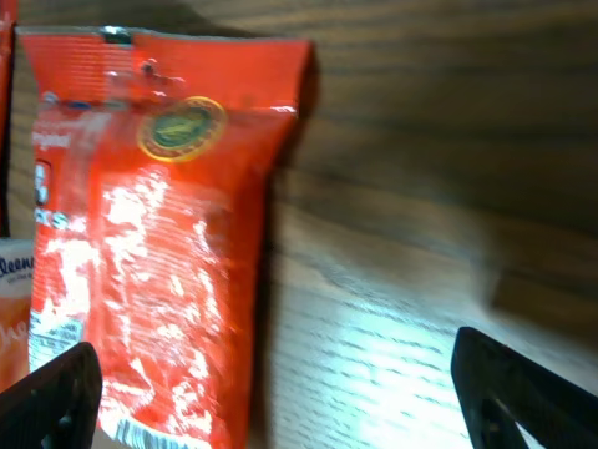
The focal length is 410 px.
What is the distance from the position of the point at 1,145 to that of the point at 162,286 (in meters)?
0.173

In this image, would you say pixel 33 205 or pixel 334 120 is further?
pixel 33 205

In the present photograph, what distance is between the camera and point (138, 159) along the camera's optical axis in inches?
4.83

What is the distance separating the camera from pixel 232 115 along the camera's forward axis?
0.123 metres

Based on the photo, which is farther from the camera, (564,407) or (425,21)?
(425,21)

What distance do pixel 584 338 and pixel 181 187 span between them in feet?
0.368

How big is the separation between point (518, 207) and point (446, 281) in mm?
27

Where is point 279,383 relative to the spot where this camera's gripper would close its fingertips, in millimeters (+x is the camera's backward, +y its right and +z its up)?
(-53, 1, -23)

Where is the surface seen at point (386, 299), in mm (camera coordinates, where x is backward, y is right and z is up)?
(-125, 26, -23)

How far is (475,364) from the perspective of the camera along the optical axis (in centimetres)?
8.6

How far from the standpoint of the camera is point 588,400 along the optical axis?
0.066 metres

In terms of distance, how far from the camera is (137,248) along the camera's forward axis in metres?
0.127

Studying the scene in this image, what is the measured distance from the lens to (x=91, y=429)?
0.081m

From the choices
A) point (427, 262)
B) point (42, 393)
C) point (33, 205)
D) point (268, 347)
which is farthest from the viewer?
point (33, 205)

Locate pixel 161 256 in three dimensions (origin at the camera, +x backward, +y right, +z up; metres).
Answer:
(-0.125, -0.044, -0.010)

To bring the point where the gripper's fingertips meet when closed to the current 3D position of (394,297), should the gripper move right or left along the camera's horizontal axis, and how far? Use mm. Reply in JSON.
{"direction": "right", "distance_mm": 36}

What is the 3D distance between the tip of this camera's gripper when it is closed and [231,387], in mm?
46

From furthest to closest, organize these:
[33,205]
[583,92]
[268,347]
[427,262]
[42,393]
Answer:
[33,205], [268,347], [427,262], [583,92], [42,393]

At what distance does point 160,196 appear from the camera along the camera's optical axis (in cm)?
12.1

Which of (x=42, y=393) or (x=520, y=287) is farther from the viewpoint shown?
(x=520, y=287)

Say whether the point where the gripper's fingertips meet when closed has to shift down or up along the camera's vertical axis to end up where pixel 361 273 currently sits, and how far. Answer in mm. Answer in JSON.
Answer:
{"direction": "up", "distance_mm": 19}

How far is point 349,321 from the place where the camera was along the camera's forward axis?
132 mm

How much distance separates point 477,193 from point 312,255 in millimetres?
53

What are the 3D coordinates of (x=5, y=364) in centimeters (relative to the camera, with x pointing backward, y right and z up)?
(-17.3, -13.4, -6.4)

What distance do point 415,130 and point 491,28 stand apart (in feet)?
0.099

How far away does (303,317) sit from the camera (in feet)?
0.459

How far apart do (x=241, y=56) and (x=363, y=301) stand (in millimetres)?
88
